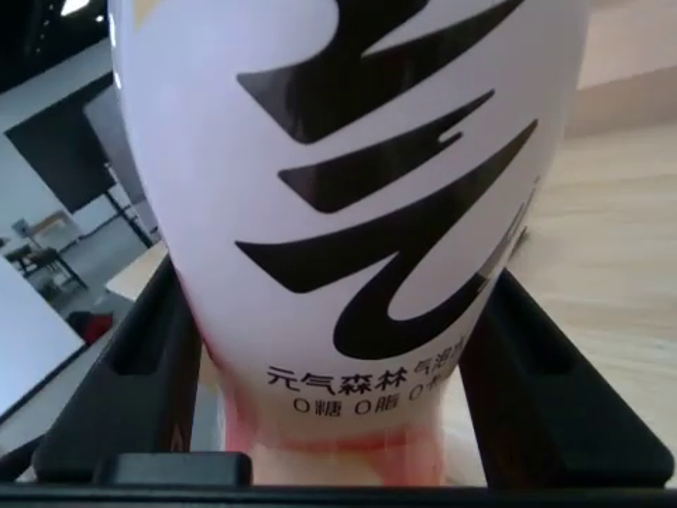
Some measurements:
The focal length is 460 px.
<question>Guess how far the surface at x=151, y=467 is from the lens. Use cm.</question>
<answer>About 6.1 centimetres from the camera.</answer>
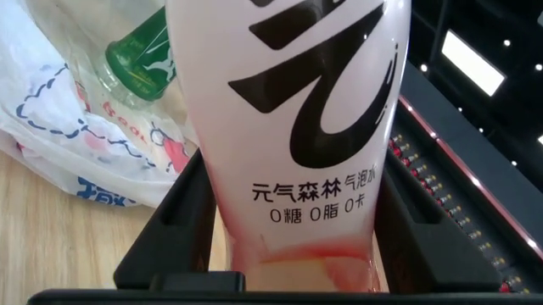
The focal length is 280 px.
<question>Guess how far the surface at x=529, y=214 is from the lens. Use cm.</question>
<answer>About 180.6 centimetres from the camera.</answer>
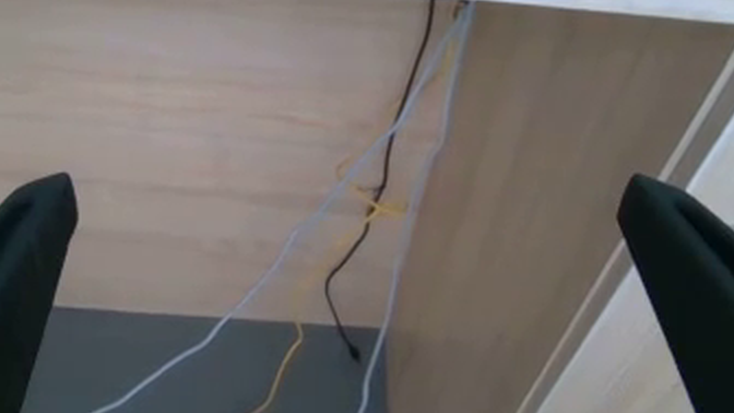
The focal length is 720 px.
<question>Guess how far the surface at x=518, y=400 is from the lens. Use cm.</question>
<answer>About 66.3 centimetres from the camera.</answer>
